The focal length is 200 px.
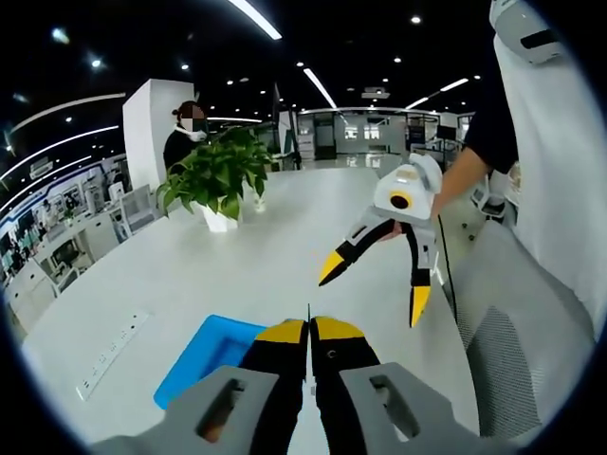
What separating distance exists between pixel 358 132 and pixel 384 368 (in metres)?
6.130

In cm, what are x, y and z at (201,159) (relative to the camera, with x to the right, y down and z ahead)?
(-31.1, -20.2, 50.7)

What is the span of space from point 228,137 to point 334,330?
0.628 meters

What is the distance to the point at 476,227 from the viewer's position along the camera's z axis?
76.60 inches

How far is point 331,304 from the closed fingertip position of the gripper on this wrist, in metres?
0.225

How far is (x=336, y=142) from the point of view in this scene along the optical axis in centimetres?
550.4

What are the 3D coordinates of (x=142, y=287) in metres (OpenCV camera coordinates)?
(-0.425, 0.154, 0.369)

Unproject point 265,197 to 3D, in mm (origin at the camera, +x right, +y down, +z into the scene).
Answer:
(-213, -154, 989)

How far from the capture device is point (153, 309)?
1.008 ft

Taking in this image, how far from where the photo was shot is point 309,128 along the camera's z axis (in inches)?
214.01

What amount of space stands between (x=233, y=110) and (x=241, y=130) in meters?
5.081

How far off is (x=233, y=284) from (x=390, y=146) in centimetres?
609.7

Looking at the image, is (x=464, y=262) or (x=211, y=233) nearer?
(x=464, y=262)

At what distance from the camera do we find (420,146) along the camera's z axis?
15.782ft

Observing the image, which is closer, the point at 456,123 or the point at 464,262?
the point at 464,262

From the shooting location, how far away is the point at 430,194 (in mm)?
206

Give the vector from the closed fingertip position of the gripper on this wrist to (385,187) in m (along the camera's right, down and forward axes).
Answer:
(0.086, -0.105, 0.098)

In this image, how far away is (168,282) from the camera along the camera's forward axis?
1.296ft

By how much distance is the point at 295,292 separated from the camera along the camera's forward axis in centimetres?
36.2

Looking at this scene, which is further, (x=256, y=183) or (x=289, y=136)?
(x=289, y=136)

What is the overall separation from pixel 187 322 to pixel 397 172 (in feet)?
1.349

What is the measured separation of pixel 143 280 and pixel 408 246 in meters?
0.713

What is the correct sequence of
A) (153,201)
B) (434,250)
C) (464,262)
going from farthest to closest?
(153,201)
(464,262)
(434,250)

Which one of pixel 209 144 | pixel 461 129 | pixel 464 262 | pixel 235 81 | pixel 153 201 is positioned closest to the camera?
pixel 464 262

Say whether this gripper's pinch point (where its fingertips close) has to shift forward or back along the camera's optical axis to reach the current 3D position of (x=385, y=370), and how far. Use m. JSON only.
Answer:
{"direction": "back", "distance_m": 0.064}

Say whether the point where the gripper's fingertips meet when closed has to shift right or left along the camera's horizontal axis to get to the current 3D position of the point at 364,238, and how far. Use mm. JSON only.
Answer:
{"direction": "right", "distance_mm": 73}

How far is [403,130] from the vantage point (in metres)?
4.952
